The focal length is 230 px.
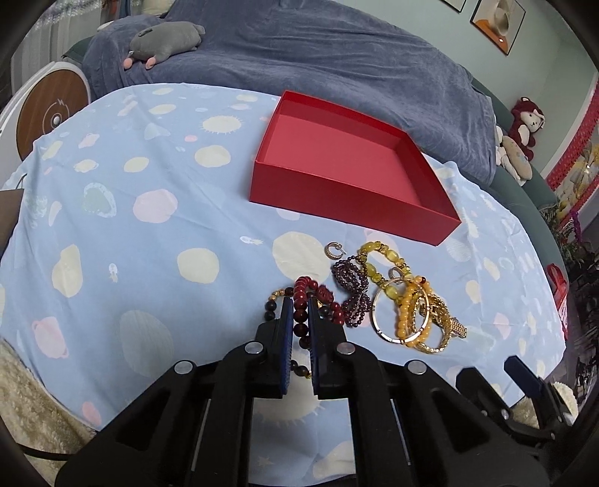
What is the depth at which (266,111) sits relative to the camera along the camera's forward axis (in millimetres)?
370

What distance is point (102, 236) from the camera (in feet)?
0.495

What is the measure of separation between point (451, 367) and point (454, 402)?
0.592 feet

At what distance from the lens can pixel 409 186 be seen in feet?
1.096

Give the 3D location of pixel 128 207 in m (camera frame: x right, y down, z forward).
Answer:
(-0.167, -0.035, 0.177)

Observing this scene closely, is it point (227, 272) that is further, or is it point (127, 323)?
point (227, 272)

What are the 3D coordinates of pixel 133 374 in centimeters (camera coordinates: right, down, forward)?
(-11.1, 8.7, 10.4)

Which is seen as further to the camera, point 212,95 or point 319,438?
point 212,95

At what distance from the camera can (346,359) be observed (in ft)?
0.219

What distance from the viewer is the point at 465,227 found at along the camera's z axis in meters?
0.301

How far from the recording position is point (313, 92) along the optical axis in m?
0.759

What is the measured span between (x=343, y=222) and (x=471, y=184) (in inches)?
19.41

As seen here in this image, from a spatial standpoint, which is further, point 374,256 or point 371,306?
point 374,256

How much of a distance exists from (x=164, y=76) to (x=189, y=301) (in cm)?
99.9

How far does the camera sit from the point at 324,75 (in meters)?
0.847

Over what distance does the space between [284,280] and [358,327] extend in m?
0.072

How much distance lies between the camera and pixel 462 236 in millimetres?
293

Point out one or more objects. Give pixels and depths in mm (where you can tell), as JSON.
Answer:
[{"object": "red box", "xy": [374, 209], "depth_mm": 221}, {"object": "red bead bracelet", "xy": [304, 295]}, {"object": "blue tablecloth", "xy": [149, 232], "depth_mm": 170}]
